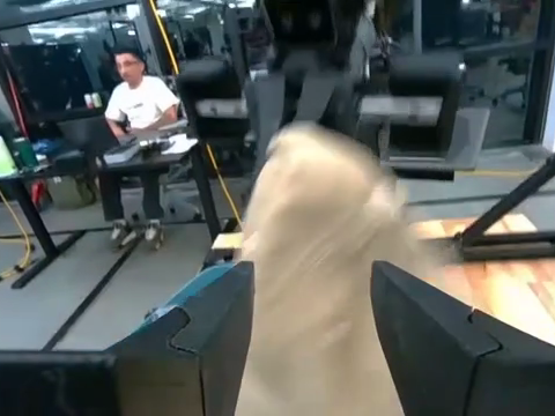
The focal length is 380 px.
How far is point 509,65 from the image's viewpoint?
3.171m

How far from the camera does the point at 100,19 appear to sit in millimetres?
3452

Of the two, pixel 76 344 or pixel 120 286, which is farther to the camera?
pixel 120 286

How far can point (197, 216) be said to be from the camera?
317.6 cm

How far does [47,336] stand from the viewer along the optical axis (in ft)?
7.122

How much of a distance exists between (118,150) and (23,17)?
234.0 cm

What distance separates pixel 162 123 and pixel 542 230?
8.760ft

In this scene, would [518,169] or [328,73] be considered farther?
[518,169]

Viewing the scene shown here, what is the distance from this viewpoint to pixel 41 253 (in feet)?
10.488

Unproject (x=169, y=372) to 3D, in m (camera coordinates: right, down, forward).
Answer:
(-0.013, 0.019, 0.043)

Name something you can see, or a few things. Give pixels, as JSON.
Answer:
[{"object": "tan hat", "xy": [312, 231]}]

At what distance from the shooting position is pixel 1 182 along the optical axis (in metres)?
2.330

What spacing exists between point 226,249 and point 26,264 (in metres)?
2.912

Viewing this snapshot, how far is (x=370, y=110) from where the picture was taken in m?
0.250

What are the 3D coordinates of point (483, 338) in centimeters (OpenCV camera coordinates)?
(3.4, 2.2, 6.1)

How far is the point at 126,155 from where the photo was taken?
222.7 cm

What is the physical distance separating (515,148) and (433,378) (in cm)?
393.2

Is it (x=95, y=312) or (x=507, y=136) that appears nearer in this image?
(x=95, y=312)
